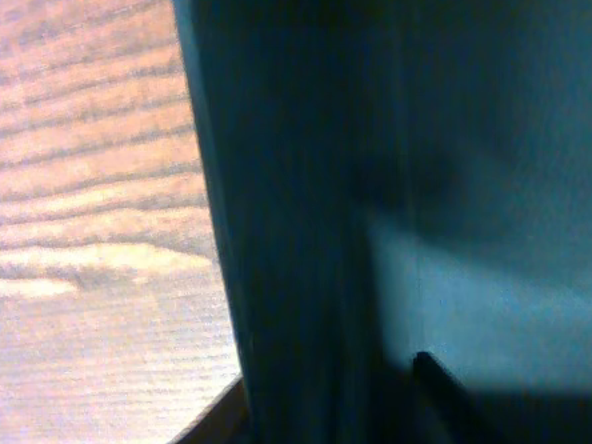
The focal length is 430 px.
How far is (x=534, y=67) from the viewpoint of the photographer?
10.6 centimetres

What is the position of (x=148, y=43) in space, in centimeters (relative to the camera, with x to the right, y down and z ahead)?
(-4.7, -5.7, 14.4)

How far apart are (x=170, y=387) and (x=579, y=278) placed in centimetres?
15.1

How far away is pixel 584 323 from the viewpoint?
0.385 ft

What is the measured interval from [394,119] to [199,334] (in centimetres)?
10.4

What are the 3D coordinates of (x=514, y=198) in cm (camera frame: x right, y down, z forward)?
(6.1, -0.7, 11.6)

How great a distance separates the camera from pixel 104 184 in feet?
0.532

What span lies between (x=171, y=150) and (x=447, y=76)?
3.60 inches

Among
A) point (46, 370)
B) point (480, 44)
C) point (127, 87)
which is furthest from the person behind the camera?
point (46, 370)

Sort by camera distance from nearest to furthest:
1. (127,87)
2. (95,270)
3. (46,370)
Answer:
(127,87) → (95,270) → (46,370)

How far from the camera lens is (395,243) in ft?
0.423

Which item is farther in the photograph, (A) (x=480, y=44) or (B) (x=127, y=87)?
(B) (x=127, y=87)

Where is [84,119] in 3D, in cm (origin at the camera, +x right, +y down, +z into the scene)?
(-7.3, -3.6, 15.8)

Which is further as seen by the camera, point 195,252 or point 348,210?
point 195,252

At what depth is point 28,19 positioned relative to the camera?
15.7 cm

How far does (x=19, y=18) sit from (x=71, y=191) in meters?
0.061

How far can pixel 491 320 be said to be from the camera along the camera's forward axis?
0.412 ft

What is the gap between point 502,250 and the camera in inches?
4.73

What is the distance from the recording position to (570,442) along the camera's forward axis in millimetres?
127

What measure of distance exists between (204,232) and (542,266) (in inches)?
4.26

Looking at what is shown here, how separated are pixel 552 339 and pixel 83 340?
0.174 metres

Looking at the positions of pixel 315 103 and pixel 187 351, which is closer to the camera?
pixel 315 103

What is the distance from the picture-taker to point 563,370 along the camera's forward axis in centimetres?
12.2
